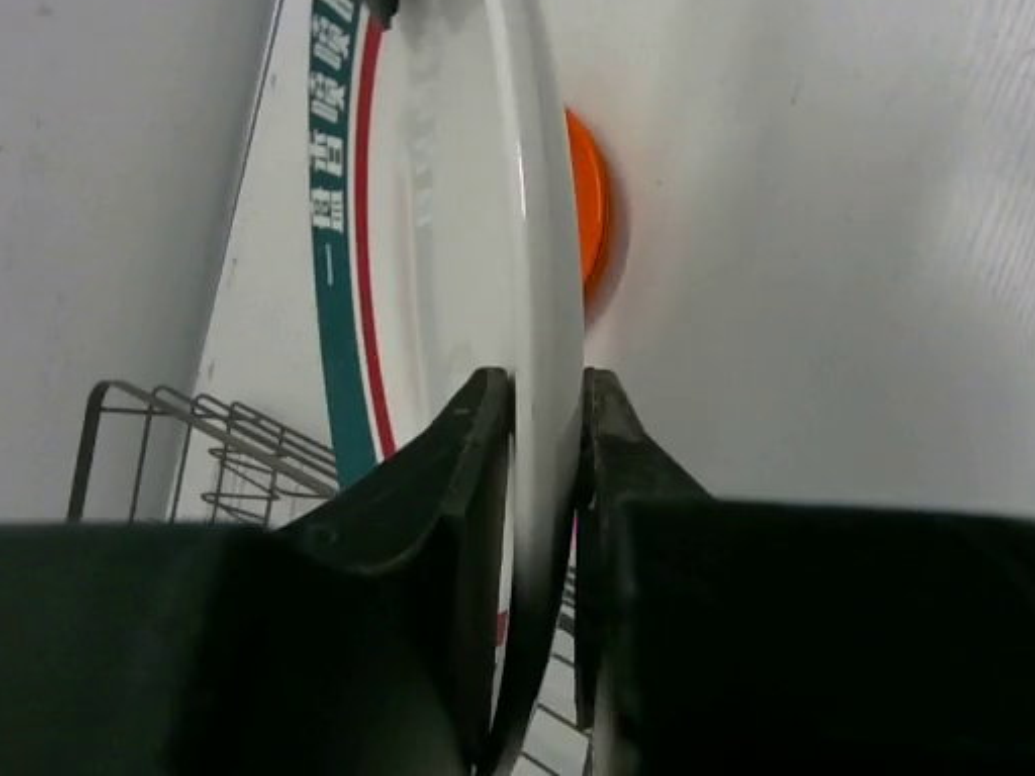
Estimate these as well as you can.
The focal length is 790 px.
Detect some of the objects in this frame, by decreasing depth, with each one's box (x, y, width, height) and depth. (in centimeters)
1. metal wire rack: [67, 382, 271, 145], 64.8 cm
2. orange lid: [566, 109, 47, 192], 41.2 cm

